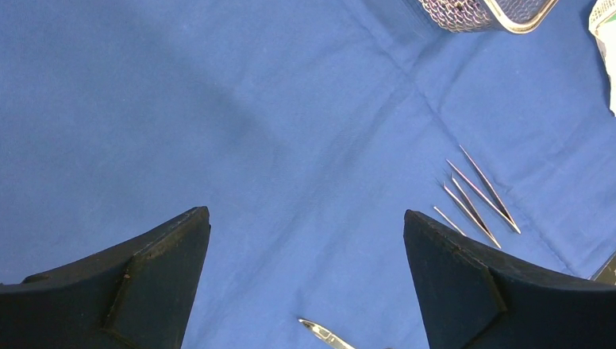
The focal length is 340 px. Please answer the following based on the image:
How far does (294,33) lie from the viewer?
0.241m

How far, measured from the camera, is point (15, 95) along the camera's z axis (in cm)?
20.0

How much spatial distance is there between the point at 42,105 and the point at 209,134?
98 millimetres

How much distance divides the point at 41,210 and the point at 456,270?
246 mm

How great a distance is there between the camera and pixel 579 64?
0.335m

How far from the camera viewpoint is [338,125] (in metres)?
0.269

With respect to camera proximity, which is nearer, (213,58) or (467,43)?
(213,58)

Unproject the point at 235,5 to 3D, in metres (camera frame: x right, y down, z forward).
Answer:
(-0.048, -0.112, 0.225)

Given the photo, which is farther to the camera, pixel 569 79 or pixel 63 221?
pixel 569 79

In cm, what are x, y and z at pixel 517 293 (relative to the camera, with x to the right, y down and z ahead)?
(4.2, 2.4, 6.8)

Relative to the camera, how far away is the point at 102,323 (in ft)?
0.243

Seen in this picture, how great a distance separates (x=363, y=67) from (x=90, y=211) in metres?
0.219

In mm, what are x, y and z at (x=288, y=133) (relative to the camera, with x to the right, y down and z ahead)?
(-14, -31, 258)

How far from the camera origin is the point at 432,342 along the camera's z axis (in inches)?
4.56

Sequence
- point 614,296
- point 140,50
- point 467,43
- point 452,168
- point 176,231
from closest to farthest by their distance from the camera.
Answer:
point 614,296 → point 176,231 → point 140,50 → point 467,43 → point 452,168

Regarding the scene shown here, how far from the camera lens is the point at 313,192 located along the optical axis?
0.276 metres

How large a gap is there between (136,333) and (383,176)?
23.6cm

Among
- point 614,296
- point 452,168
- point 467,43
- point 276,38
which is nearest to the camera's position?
point 614,296

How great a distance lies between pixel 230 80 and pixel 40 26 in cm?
11.0

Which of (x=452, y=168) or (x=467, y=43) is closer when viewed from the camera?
(x=467, y=43)

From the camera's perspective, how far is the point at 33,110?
0.205 metres

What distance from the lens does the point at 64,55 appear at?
203 mm

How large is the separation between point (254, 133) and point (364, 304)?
19.2 cm
